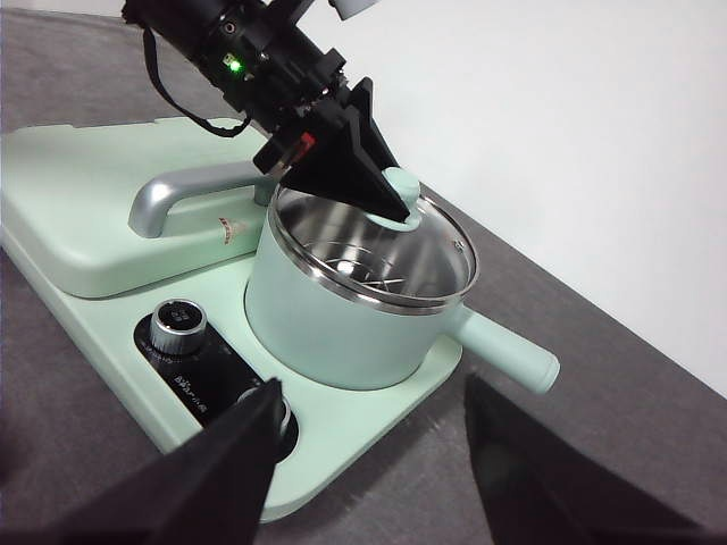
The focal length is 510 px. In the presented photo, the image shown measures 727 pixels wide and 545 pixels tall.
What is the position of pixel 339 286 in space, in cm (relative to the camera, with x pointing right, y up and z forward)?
(-2.0, -1.0, 30.9)

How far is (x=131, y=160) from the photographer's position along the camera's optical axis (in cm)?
42.0

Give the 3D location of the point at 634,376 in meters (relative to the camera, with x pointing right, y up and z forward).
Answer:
(0.311, -0.126, 0.612)

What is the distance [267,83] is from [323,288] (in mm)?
125

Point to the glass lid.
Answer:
[423,237]

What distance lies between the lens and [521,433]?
9.1 cm

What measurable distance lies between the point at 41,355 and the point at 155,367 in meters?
0.105

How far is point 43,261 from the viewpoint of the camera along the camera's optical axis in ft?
1.103

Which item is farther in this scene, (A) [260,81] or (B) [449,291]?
(B) [449,291]

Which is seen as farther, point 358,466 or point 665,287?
point 665,287

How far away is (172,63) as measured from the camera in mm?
818

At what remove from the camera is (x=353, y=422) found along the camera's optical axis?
0.344 meters

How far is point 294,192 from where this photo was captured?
1.199 ft

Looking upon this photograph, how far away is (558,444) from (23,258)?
1.257 ft

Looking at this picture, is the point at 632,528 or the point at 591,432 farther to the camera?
the point at 591,432

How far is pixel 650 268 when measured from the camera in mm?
662

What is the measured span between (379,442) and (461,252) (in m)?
0.164

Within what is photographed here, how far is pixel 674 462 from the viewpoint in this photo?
51.8 cm
